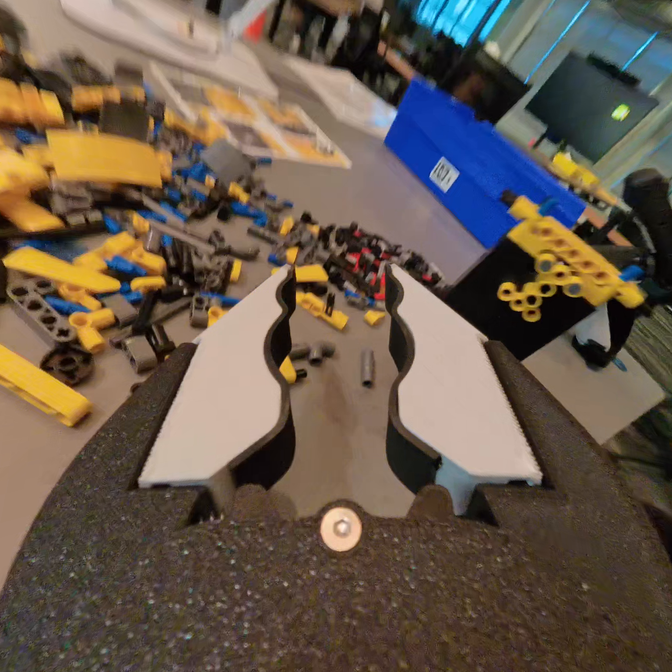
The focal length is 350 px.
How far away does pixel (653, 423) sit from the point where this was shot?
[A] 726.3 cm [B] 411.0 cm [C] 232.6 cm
[C] 232.6 cm
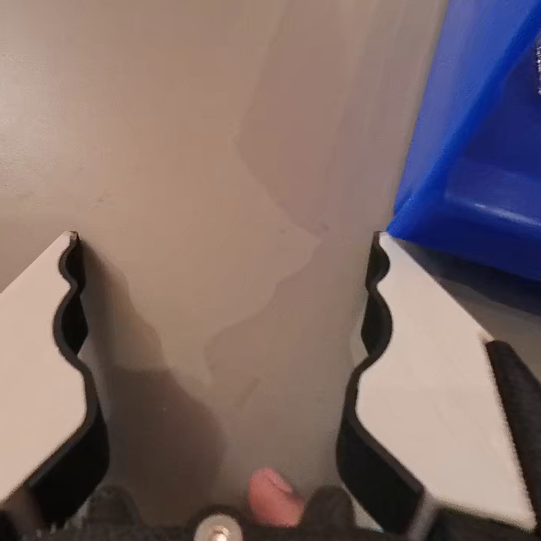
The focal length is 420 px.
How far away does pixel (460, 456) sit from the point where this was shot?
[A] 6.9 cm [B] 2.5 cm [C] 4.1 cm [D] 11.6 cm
[A] 6.9 cm
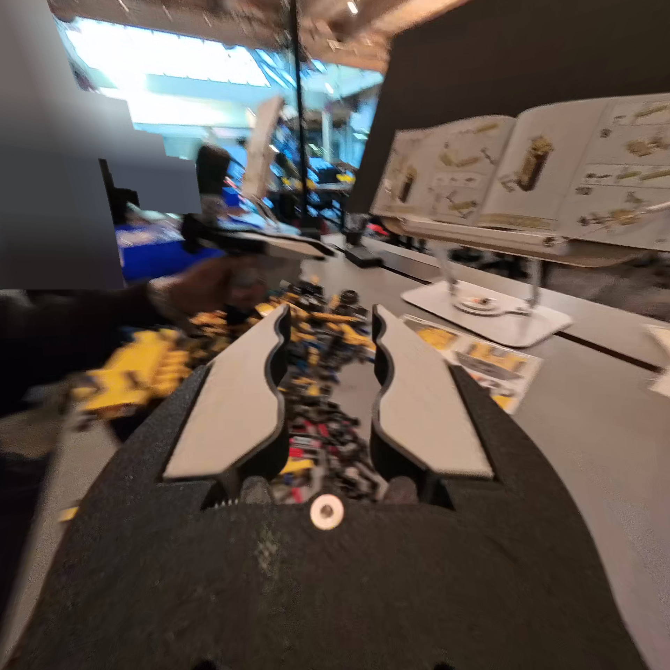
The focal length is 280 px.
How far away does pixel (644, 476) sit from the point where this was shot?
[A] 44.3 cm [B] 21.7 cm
[B] 21.7 cm
